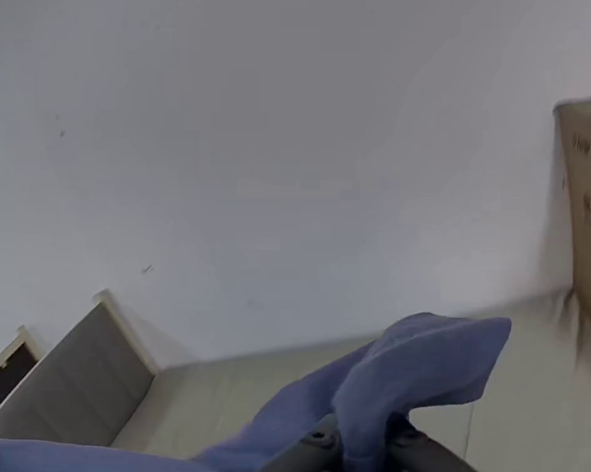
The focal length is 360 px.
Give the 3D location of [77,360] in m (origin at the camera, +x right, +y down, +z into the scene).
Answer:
(-0.752, 0.390, 1.025)

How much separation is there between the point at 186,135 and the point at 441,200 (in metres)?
0.68

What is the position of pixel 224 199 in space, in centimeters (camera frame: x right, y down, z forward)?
(-19.4, -10.1, 96.2)

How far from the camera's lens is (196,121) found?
0.89 metres

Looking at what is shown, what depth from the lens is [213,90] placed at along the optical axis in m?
0.84

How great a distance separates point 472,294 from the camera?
0.87 metres

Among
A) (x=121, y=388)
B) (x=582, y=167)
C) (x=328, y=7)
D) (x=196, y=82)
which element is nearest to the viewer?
(x=582, y=167)

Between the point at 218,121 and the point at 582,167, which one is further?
the point at 218,121

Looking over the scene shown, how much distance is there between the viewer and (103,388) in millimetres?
1073

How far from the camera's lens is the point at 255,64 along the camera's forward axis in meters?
0.79

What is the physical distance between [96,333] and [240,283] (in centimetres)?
59.5

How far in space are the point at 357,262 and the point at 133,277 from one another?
0.78m

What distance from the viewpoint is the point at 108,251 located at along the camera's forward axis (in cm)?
117.0

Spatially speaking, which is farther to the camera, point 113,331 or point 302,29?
point 113,331

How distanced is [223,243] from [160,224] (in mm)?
216

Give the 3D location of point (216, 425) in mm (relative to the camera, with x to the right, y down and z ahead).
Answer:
(-238, 518, 891)

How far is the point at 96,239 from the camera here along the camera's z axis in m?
1.17

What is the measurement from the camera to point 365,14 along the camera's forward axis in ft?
2.23

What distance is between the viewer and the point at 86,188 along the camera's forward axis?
3.568 ft

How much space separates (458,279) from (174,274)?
0.86 meters

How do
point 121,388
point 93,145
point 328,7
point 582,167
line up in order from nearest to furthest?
point 582,167 → point 328,7 → point 93,145 → point 121,388

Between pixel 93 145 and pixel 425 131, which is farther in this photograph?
pixel 93 145

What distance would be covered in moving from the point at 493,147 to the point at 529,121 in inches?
4.27
